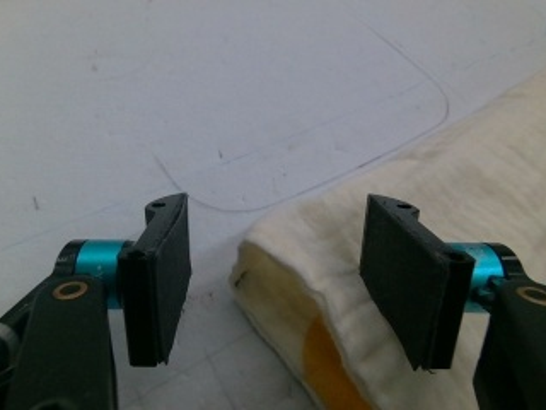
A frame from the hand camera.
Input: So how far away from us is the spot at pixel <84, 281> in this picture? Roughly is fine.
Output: Roughly 7cm
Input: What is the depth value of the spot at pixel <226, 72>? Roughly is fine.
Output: Roughly 17cm
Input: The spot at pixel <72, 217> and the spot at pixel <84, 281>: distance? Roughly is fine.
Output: Roughly 6cm
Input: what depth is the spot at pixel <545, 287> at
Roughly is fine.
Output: Roughly 7cm
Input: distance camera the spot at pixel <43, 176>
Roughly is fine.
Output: Roughly 12cm
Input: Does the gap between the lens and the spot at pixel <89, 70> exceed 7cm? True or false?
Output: True
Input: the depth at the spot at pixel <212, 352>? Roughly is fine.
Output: Roughly 10cm
